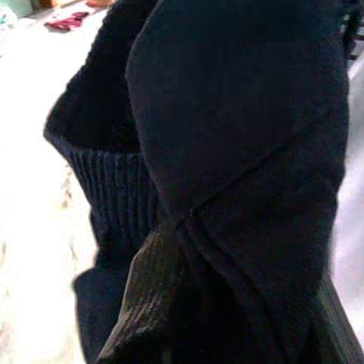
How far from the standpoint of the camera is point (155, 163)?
6.7 centimetres

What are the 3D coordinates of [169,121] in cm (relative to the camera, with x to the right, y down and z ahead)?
(-0.2, -1.2, 6.5)

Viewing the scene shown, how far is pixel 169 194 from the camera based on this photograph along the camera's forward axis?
0.211ft

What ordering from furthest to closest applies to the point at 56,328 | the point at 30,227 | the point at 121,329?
the point at 30,227 > the point at 56,328 > the point at 121,329

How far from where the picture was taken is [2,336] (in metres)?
0.746

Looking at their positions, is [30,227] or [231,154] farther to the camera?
[30,227]

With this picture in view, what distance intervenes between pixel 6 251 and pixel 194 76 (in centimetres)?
97.4

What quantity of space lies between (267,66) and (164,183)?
2.9 cm

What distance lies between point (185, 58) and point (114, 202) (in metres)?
0.047

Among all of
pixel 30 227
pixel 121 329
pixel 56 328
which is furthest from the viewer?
pixel 30 227

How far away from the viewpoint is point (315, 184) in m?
0.058

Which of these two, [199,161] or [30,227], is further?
[30,227]

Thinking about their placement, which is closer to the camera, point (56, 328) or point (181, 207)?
point (181, 207)

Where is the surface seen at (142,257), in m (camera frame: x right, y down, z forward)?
(-0.008, 0.015, 0.065)

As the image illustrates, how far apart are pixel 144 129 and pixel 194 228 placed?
0.95 inches

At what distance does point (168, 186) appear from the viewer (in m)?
0.065

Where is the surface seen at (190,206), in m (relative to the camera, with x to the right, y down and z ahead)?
(0.002, 0.005, 0.060)

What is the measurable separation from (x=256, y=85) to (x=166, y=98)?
0.060 feet

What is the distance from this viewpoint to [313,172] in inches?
2.26

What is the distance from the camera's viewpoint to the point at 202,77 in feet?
0.204

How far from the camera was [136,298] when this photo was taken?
5.9 cm

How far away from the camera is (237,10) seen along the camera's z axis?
61mm
